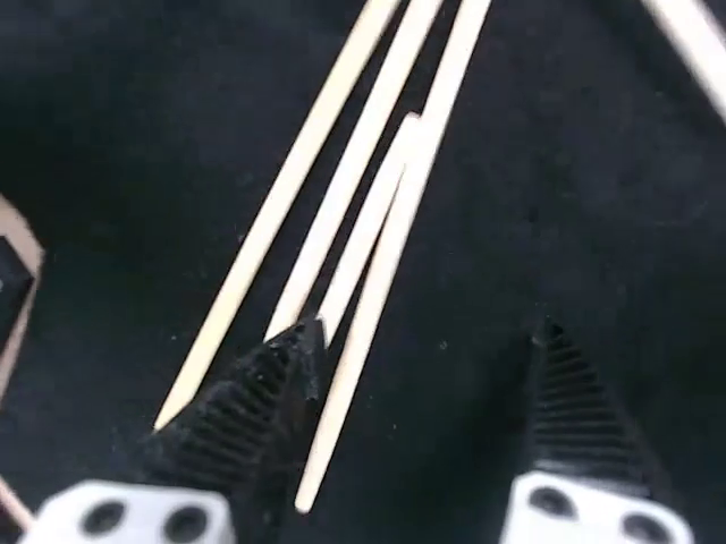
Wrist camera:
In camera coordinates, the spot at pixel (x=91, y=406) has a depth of 13.6 cm.
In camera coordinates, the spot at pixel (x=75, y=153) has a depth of 12.5 cm.
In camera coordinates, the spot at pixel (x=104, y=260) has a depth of 12.9 cm.
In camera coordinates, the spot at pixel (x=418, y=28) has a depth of 11.8 cm.
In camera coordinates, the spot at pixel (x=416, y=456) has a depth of 13.7 cm.
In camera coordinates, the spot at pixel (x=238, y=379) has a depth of 10.5 cm.
